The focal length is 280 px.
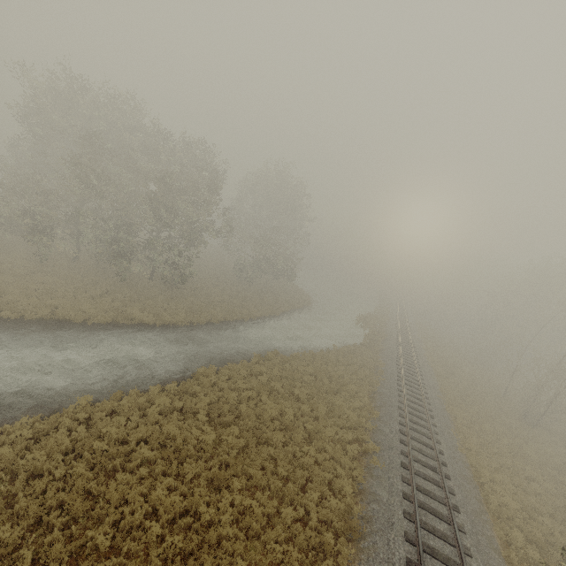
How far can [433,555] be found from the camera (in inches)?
395

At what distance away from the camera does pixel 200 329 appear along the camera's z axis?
23312 millimetres

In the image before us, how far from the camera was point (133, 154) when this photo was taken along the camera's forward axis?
2412 cm

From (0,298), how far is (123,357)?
29.4 feet

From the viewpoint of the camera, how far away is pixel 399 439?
16078mm

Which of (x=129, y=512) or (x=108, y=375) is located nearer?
(x=129, y=512)

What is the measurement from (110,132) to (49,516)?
2837 cm

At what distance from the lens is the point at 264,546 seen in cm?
928

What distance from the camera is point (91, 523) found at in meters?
8.37

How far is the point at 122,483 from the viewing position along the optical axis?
9609 millimetres

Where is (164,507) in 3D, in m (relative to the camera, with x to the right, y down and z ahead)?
(-3.83, 7.28, 9.19)

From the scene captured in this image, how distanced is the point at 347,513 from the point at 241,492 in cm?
441

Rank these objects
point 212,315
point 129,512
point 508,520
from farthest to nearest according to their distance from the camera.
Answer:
point 212,315, point 508,520, point 129,512

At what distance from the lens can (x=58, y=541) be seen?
7.74 meters

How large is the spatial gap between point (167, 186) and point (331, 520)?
980 inches

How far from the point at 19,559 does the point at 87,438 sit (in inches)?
149

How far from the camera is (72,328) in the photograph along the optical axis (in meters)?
17.7

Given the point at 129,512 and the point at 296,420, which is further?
the point at 296,420

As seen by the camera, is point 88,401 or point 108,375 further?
point 108,375

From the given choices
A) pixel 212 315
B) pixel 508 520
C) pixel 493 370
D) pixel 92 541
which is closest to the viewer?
pixel 92 541
